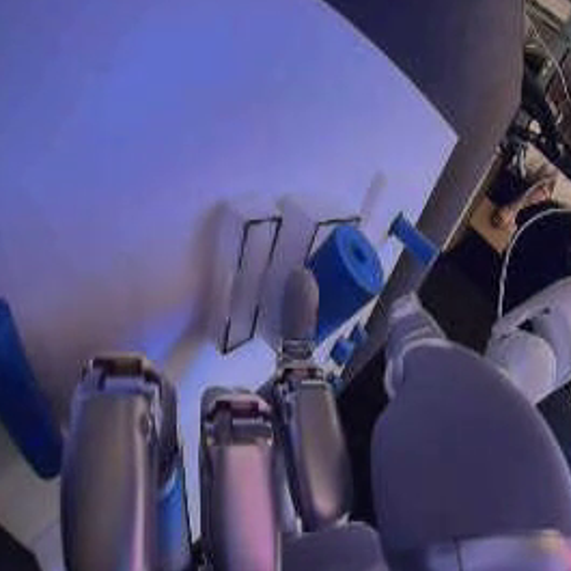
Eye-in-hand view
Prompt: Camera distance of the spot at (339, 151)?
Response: 5.5 inches from the camera.

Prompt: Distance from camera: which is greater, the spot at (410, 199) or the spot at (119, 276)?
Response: Probably the spot at (410, 199).

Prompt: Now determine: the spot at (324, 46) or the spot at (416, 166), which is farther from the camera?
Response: That's the spot at (416, 166).

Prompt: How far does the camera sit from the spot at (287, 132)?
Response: It's 4.4 inches away.

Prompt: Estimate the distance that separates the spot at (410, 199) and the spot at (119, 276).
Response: Straight line: 9.4 inches.

